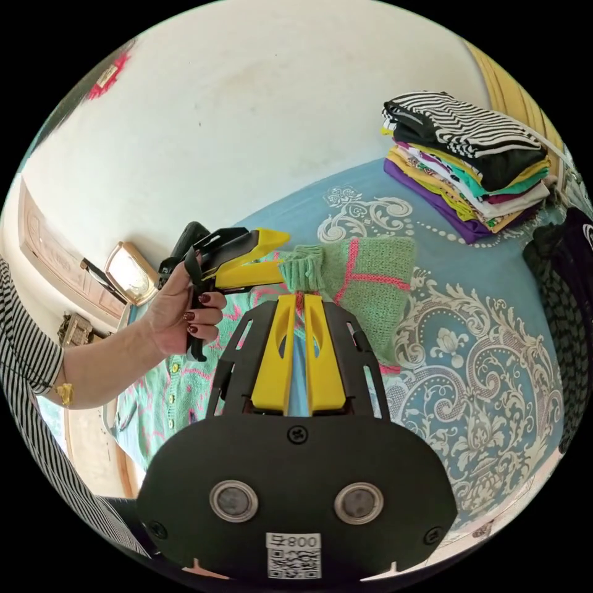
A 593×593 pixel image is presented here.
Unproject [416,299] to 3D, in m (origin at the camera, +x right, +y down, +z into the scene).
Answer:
(0.187, -0.007, 0.237)

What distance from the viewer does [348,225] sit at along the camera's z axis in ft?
1.240

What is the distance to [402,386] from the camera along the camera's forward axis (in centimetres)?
19.5

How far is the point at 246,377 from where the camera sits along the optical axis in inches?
2.64

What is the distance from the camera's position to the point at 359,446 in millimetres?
40

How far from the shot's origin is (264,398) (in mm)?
61

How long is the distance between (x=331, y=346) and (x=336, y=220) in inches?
15.83

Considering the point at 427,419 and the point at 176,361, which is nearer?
the point at 427,419

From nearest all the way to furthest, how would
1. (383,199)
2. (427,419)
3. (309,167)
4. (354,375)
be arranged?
1. (354,375)
2. (427,419)
3. (383,199)
4. (309,167)

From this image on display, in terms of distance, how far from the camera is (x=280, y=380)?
67 millimetres

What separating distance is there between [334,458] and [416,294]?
277 mm

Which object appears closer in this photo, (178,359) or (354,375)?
(354,375)

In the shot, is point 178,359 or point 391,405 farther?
point 178,359

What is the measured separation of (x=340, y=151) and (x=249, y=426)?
74.1 cm

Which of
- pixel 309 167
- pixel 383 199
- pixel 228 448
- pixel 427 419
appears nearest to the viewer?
pixel 228 448

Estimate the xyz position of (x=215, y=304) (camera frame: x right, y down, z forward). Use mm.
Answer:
(-92, 1, 179)

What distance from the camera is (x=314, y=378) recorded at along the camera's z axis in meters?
0.068

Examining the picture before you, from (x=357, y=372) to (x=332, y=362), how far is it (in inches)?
0.48

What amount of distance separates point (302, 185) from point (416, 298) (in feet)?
1.898

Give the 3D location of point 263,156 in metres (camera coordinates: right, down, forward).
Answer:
(-0.120, -0.505, 0.466)

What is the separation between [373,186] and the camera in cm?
41.5

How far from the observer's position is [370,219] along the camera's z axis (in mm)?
359
